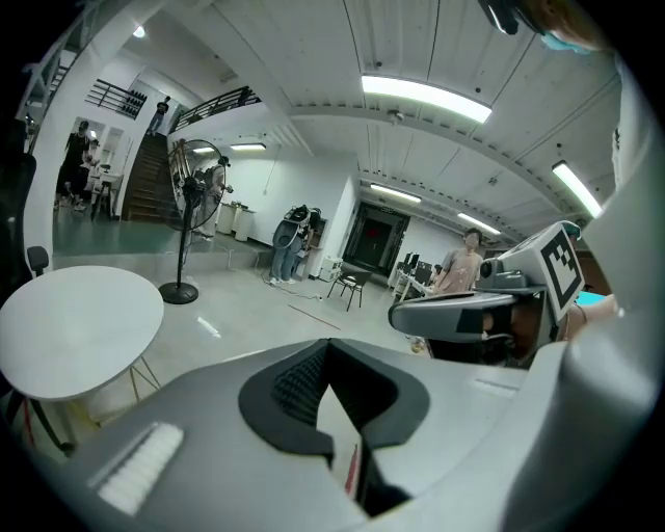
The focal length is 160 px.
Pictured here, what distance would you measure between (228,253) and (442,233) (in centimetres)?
552.6

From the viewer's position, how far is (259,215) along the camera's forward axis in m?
3.531

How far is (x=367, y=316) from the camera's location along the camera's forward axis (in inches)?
92.98

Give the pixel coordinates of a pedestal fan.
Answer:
(180,293)

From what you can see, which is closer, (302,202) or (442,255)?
(302,202)

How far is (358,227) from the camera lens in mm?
4771

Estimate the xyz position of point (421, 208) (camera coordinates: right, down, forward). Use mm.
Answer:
(2659, -1610, 4003)

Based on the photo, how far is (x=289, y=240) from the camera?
2.267 metres

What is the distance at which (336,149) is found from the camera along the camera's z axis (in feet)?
9.702

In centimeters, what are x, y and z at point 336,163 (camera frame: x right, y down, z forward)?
(14.9, -218.2, 305.7)

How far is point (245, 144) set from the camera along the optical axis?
284.9 cm

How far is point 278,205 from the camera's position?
11.127 ft

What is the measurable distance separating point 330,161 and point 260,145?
1.628 metres

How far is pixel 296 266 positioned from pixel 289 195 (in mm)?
1650

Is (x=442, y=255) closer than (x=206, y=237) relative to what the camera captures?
No

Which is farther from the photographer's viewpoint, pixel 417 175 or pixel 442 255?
pixel 442 255

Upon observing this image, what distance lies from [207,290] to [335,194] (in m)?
2.802

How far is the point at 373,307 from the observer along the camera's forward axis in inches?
113.42
